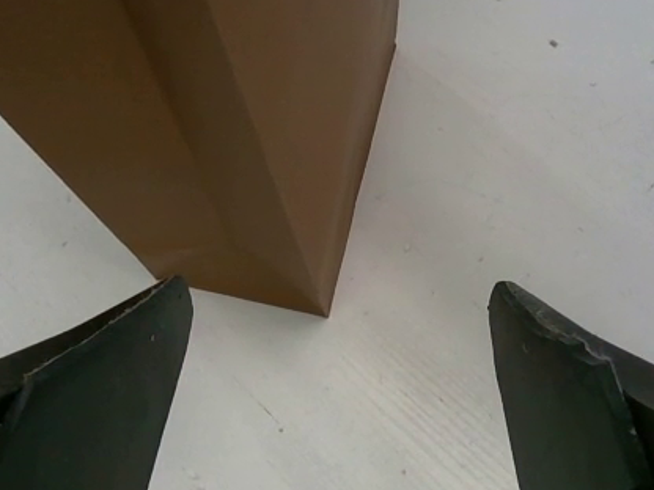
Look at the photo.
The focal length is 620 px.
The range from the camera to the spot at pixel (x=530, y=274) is 379 millimetres.
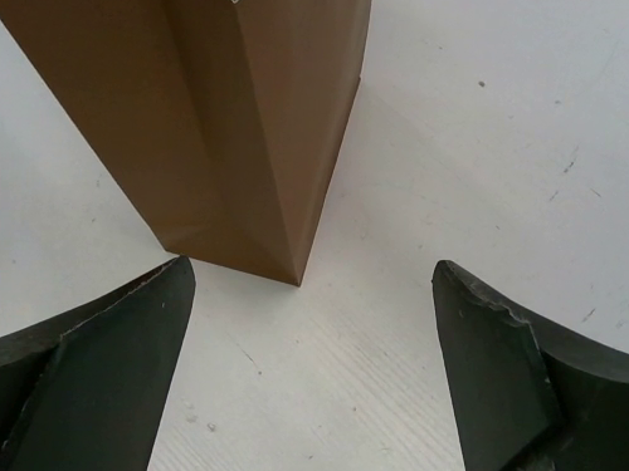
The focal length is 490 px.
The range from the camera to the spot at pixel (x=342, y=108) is 385 millimetres.
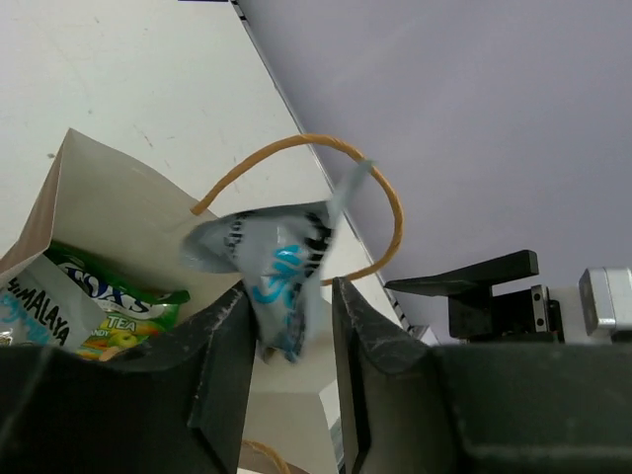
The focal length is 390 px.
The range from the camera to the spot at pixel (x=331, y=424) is 560 millimetres.
